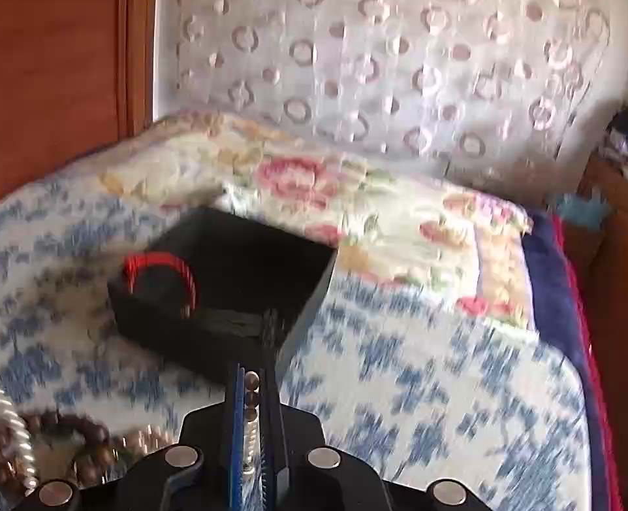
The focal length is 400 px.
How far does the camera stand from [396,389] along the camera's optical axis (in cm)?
28.6

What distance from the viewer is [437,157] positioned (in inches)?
80.05

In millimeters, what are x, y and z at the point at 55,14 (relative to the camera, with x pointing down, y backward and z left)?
(-695, -797, 676)

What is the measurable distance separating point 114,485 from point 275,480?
0.034 m

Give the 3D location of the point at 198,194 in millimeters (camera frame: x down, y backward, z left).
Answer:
(-165, -1035, 304)

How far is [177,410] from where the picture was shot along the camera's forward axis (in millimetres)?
239

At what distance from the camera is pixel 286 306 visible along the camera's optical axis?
328mm

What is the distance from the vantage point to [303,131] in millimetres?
2139

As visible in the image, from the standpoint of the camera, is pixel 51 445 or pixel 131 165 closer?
pixel 51 445

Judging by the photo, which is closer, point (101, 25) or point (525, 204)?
point (101, 25)

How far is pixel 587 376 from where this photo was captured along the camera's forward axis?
71.7cm

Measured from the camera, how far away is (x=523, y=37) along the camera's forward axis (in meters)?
1.553

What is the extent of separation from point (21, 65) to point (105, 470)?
3.490 feet

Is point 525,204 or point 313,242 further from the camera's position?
point 525,204

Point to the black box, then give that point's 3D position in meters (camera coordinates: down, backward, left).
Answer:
(221,288), at (0.028, -0.334, 0.078)

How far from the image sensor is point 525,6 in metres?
1.467

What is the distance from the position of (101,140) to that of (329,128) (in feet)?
4.057

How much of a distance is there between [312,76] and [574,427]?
201.7 cm
